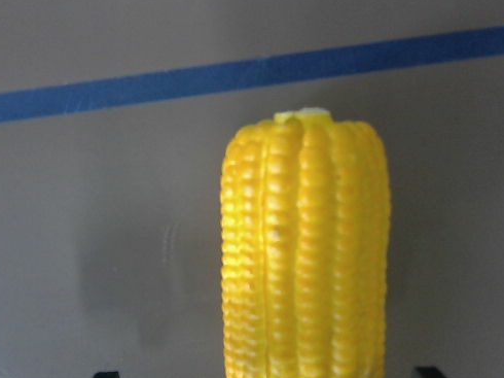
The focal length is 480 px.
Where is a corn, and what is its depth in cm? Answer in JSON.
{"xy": [306, 186], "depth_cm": 12.4}
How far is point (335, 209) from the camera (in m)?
0.125
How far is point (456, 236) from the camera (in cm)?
17.4
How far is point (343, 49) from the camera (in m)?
0.163
